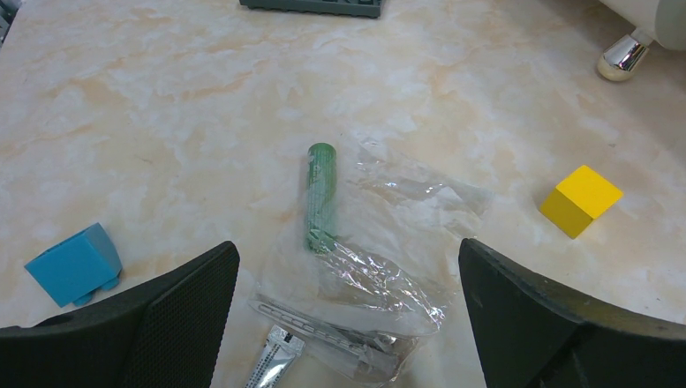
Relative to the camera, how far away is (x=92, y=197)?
25.3cm

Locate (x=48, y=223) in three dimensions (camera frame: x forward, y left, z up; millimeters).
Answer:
(245, 190, -19)

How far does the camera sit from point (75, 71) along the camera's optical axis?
0.323 m

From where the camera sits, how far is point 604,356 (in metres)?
0.064

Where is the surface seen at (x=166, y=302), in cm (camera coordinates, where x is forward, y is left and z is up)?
(8.9, 4.1, -2.6)

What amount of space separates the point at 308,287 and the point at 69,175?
19.1 cm

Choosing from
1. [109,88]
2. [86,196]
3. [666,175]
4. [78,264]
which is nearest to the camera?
[78,264]

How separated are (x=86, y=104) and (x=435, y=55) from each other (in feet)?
0.908

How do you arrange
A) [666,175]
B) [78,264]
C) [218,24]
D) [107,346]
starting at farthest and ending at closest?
[218,24]
[666,175]
[78,264]
[107,346]

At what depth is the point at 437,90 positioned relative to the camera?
278 millimetres

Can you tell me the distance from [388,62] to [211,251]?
0.225m

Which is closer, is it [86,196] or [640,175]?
[640,175]

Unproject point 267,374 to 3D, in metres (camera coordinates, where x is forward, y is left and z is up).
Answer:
(0.179, 0.036, -0.086)

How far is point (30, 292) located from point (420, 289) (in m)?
0.224

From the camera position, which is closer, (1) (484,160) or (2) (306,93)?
(1) (484,160)

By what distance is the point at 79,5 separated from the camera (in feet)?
1.232

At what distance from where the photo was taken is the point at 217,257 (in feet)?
0.405

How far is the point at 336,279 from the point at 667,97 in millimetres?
258

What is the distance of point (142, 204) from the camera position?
24.7 centimetres

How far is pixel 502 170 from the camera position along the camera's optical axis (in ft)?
0.780

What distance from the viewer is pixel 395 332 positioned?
186 millimetres

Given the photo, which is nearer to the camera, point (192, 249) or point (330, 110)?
point (192, 249)

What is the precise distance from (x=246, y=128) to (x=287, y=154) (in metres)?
0.040
